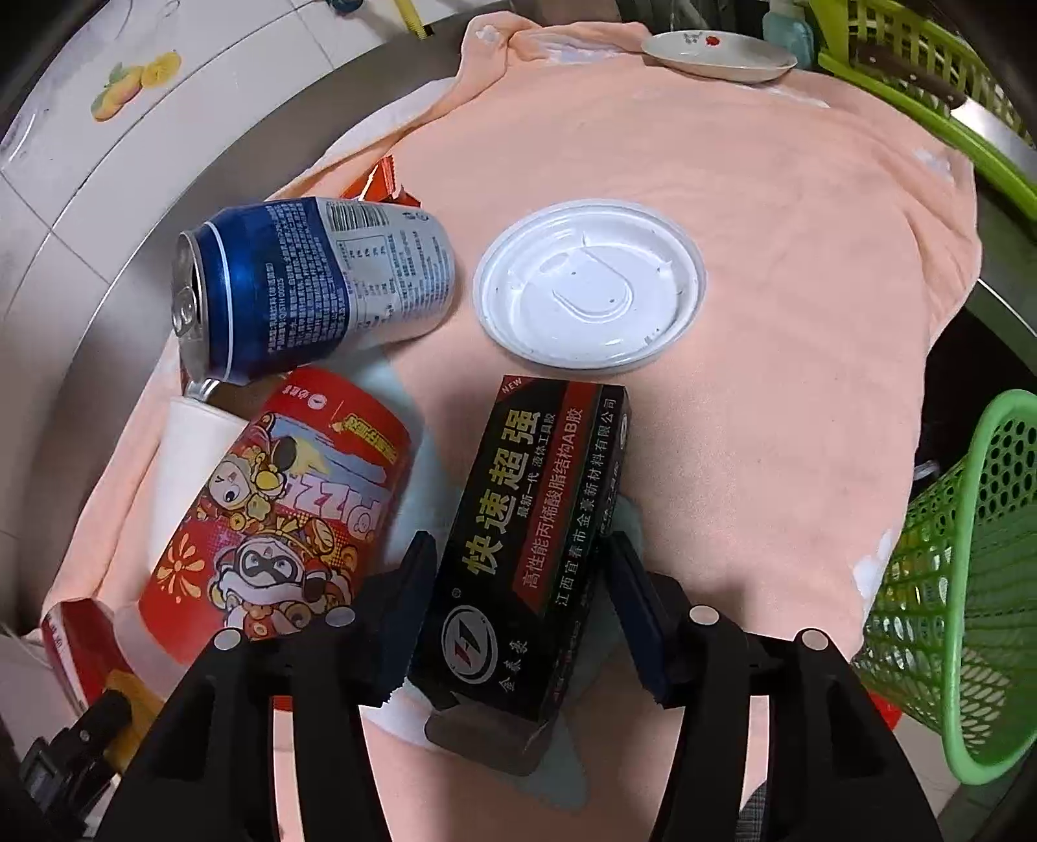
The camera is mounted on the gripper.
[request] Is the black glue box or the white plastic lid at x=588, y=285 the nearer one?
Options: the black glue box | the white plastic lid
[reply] the black glue box
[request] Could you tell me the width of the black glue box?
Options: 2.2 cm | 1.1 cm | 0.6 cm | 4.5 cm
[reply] 4.5 cm
